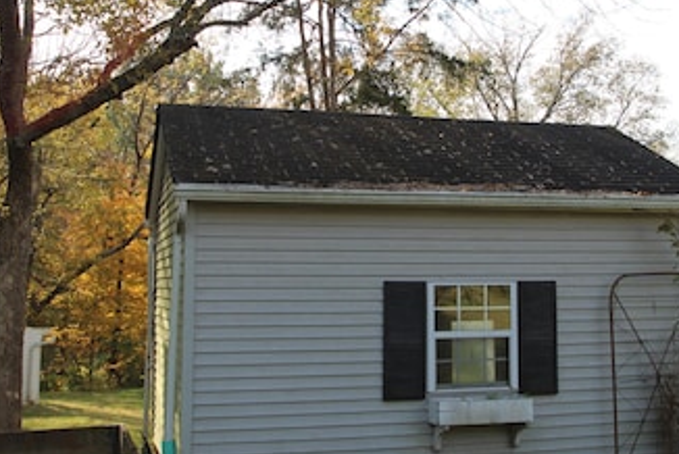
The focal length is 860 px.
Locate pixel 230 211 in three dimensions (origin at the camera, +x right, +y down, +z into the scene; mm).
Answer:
(-992, -148, 7824)

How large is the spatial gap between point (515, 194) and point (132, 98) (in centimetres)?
1634

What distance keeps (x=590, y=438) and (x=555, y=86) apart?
24.9 metres

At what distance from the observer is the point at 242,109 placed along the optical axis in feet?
33.1

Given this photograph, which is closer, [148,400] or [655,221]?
[655,221]

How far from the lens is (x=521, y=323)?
8459 mm

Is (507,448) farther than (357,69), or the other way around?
(357,69)

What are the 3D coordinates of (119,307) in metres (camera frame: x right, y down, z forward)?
(-6.26, 2.26, 24.75)

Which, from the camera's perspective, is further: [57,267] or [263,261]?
[57,267]

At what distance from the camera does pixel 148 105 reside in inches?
1035

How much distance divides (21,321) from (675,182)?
7836 millimetres

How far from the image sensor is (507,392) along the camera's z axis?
833 cm

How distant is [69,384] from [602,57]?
2167 centimetres

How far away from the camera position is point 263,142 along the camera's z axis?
8.86 m

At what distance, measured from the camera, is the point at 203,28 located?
33.9 ft

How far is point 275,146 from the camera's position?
8.77 m

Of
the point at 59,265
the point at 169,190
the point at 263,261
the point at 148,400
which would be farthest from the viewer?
the point at 59,265

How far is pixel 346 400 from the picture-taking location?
8012mm

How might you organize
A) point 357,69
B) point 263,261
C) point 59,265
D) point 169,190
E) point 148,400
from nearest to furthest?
point 263,261 < point 169,190 < point 148,400 < point 357,69 < point 59,265

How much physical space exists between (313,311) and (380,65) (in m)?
14.2

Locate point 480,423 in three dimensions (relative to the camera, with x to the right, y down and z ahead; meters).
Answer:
(1.30, 1.81, 7.98)

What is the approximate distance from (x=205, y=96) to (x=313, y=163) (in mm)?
20223

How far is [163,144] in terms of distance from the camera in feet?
31.1
